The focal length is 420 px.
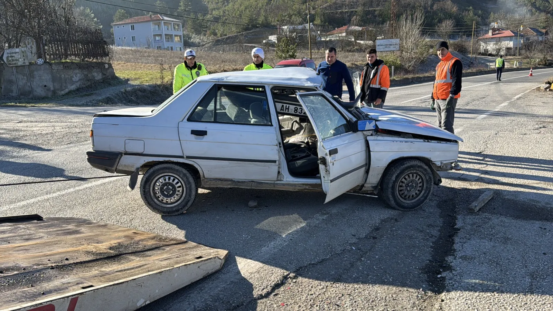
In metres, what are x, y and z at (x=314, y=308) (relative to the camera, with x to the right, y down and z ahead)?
(0.29, 1.16, 3.17)

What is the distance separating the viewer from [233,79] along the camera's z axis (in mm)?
5020

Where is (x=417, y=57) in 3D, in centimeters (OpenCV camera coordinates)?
(1447, -1007, 4288)

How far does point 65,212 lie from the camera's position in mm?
5195

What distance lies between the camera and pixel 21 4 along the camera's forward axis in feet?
71.3

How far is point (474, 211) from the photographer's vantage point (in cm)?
504

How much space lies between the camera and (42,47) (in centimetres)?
1948

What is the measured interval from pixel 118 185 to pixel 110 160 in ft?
5.24

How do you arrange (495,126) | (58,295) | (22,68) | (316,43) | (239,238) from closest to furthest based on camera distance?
(58,295)
(239,238)
(495,126)
(22,68)
(316,43)

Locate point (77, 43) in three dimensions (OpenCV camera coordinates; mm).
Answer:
(-9971, -5605, 20922)

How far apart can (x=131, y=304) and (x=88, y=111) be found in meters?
13.8

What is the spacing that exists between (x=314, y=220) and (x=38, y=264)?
2.85 meters

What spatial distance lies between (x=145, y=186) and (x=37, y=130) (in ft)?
25.8

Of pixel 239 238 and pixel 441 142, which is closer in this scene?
pixel 239 238

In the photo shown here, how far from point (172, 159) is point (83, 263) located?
188 cm

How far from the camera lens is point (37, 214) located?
4504mm

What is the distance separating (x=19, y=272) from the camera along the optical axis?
9.45ft

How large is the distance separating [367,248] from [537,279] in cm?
144

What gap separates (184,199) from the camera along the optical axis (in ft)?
16.3

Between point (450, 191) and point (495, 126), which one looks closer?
point (450, 191)

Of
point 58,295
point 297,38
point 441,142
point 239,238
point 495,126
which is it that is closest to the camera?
point 58,295

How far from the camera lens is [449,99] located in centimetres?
727

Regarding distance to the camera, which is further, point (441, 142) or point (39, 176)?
point (39, 176)
